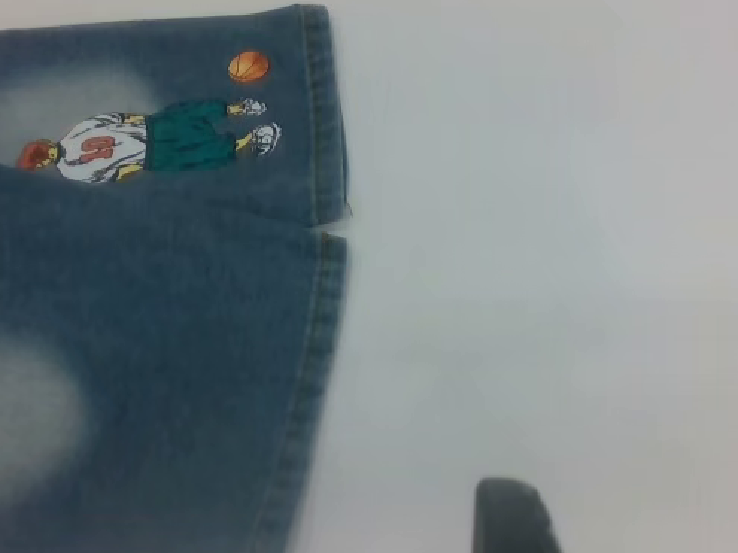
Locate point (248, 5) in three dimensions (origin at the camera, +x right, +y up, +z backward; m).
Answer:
(-0.083, 0.187, -0.631)

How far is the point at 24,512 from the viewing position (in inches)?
17.28

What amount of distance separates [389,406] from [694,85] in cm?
26.8

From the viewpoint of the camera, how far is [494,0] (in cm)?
60.4

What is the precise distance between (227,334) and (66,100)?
0.739 feet

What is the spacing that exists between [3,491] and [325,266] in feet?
0.660

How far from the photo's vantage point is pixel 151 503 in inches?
17.07

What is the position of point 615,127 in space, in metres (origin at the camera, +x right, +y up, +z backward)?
(0.141, 0.086, -0.532)

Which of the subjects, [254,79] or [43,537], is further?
[254,79]

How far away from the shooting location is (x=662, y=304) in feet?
1.525

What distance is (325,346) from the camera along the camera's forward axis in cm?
47.2

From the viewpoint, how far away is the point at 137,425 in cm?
45.7

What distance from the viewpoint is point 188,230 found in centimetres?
52.1

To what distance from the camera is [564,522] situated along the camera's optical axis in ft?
1.340

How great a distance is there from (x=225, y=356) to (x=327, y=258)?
7.9 cm

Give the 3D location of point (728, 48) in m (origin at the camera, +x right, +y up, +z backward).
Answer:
(0.214, 0.136, -0.558)

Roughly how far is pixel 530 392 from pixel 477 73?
0.220 metres

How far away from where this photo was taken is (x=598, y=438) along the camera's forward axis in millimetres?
429

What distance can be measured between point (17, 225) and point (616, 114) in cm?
35.9
